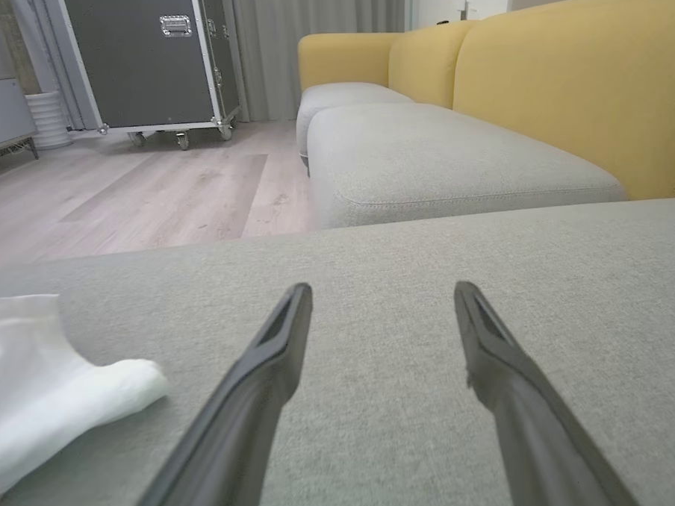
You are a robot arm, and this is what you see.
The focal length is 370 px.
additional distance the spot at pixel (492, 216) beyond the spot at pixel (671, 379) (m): 0.204
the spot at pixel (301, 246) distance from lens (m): 0.344
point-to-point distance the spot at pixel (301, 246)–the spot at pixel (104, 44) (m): 2.509
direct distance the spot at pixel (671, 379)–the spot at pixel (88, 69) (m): 2.816
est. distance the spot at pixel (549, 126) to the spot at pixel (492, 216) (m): 0.710
